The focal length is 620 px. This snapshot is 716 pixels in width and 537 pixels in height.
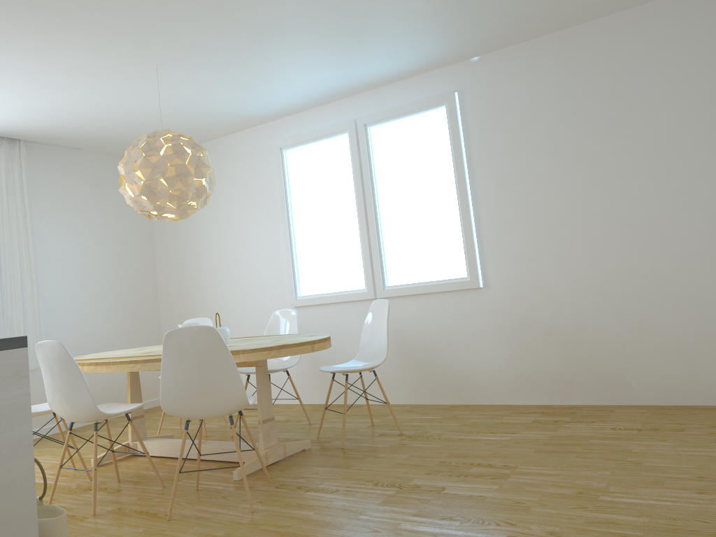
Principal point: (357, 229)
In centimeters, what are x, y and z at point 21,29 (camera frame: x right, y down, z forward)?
(-196, -117, 361)

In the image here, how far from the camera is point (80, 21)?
11.8 ft

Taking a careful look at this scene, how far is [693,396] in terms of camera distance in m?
4.02

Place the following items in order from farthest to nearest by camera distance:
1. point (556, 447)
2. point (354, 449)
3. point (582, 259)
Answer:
point (582, 259), point (354, 449), point (556, 447)

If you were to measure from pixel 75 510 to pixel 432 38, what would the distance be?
367 cm

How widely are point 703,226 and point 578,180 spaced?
851 millimetres

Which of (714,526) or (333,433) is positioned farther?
(333,433)

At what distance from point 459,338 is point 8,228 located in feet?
13.3

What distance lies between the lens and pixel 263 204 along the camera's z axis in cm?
606

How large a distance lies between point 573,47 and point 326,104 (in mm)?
2196

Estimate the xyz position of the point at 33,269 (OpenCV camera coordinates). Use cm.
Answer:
(-295, 36, 563)

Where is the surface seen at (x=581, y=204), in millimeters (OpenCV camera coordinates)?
(1600, -179, 4432)

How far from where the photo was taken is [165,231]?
681cm

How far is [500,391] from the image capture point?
4.72 m

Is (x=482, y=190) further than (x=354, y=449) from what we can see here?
Yes

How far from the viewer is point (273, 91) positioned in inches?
204

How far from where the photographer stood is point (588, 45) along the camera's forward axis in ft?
14.5

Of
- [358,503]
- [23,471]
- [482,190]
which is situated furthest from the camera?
[482,190]

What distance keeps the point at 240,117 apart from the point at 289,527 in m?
3.97

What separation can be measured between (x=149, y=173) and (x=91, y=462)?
2.00m

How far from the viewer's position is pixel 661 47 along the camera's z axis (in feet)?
13.7

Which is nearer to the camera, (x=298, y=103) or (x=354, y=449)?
(x=354, y=449)

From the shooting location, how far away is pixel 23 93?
181 inches
